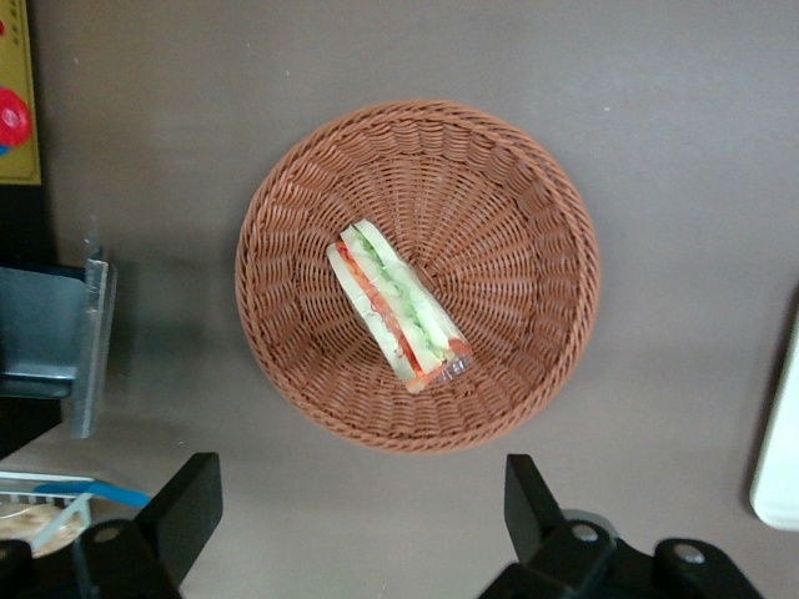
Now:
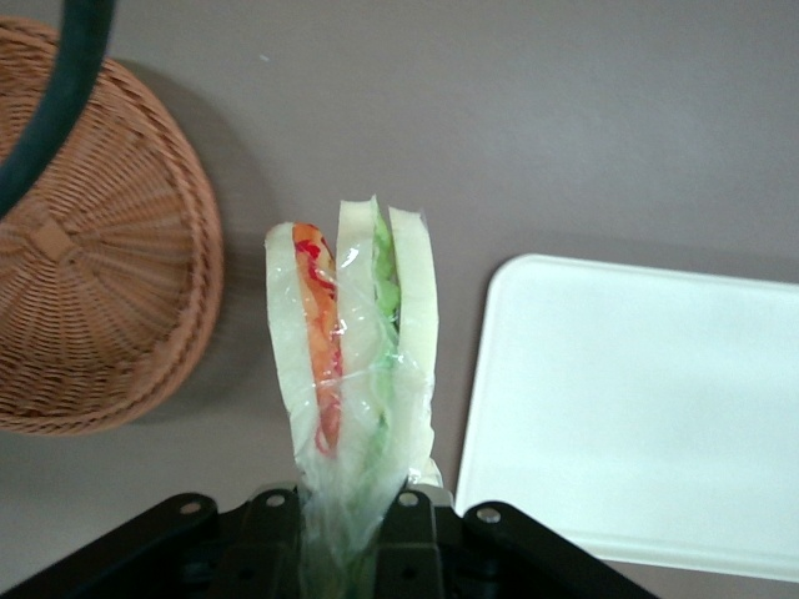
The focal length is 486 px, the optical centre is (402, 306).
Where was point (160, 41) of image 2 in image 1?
[512, 103]
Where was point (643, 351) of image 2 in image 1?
out of view
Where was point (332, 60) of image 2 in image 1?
[668, 107]
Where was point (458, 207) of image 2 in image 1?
[774, 229]
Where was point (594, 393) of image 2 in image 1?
out of view
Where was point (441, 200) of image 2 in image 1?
[758, 223]
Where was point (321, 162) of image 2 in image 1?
[650, 198]
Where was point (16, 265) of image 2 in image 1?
hidden
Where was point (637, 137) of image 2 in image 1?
out of view
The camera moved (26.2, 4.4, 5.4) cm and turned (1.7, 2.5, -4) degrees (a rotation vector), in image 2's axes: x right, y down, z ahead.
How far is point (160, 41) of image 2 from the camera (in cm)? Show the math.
In image 1: (512, 103)
Lens distortion: small
With the camera's turn undone = (512, 103) rotated by (-1.7, -2.5, 4) degrees = (502, 129)
Shift in x = 502 - 160 = 342 px
Pixels from centre = 502 - 402 = 100 px
Depth = (focal length * move right - pixels from centre * move ahead) / shift = (486 * 26.2 - 100 * 5.4) / 342 = (12733.2 - 540) / 342 = 12193.2 / 342 = 35.7 cm
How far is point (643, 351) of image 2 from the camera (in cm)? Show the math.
In image 1: out of view, so can't triangulate
Depth: about 39.6 cm
